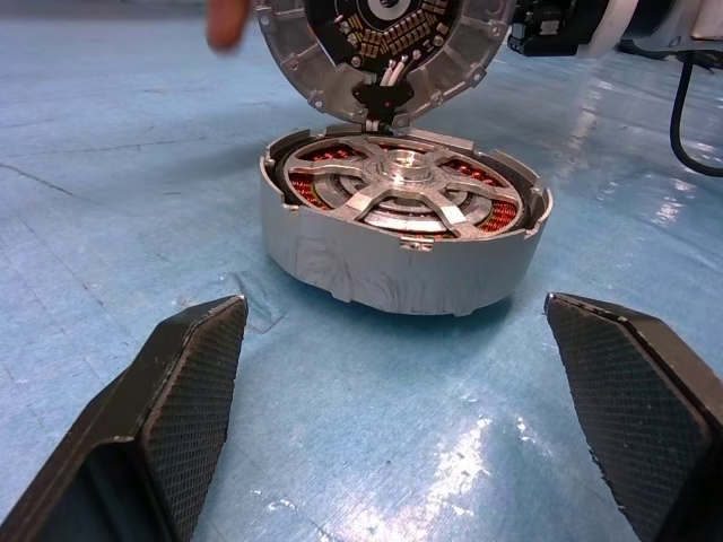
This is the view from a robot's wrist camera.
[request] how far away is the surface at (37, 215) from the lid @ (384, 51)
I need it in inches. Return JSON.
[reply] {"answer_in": 5}
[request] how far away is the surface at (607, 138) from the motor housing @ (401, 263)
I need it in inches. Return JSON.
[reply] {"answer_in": 11}
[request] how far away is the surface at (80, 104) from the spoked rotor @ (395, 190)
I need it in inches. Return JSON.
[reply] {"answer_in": 8}
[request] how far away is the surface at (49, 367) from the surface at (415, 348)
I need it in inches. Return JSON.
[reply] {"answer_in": 3}
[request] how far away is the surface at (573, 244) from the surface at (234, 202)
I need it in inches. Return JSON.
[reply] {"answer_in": 5}
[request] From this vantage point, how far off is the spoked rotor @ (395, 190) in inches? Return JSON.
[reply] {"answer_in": 5}
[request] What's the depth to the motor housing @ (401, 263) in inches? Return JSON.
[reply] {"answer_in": 4}
